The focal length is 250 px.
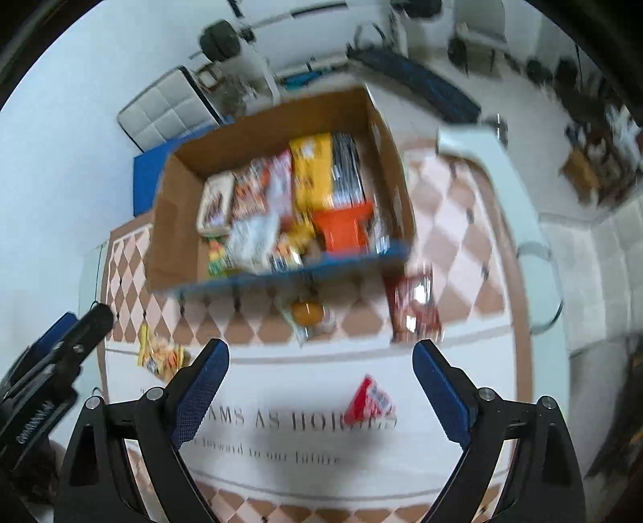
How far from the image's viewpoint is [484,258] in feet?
0.94

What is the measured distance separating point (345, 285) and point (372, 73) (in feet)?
6.33

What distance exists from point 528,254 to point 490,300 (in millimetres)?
103

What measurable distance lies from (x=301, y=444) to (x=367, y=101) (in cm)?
48.6

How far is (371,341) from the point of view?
0.30 m

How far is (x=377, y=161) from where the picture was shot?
344 millimetres

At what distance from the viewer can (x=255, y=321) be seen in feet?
1.12

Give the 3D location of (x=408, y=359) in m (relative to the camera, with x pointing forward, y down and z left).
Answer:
(0.281, 0.108, -0.110)

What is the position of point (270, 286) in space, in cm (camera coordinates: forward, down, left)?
(32.6, 1.8, 6.5)

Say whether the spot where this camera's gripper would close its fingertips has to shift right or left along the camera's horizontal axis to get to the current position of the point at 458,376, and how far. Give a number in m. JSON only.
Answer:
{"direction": "right", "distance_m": 0.050}

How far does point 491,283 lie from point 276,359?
0.31 m

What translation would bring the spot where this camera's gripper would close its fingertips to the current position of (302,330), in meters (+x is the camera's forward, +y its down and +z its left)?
(0.193, 0.040, 0.025)

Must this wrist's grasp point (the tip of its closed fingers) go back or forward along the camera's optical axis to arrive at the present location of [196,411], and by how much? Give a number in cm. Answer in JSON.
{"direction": "back", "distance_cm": 5.5}

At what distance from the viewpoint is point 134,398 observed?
36.7 cm

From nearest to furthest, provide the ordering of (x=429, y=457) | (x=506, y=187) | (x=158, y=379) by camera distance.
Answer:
(x=429, y=457)
(x=506, y=187)
(x=158, y=379)

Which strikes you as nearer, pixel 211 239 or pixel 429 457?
pixel 429 457

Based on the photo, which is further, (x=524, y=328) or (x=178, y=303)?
(x=178, y=303)

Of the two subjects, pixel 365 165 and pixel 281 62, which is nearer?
pixel 365 165

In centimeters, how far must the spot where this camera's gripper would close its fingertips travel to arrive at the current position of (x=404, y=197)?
17.1

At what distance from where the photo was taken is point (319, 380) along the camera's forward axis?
30.0 cm

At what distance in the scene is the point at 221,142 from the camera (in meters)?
0.34

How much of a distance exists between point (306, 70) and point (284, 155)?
5.626 ft

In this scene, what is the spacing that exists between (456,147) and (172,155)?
473 millimetres

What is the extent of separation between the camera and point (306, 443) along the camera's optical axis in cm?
28.0

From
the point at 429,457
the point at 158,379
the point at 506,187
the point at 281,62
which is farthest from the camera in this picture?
the point at 281,62

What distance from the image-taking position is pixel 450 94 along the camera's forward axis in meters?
1.04

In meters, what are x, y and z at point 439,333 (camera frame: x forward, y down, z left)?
(0.278, 0.076, -0.149)
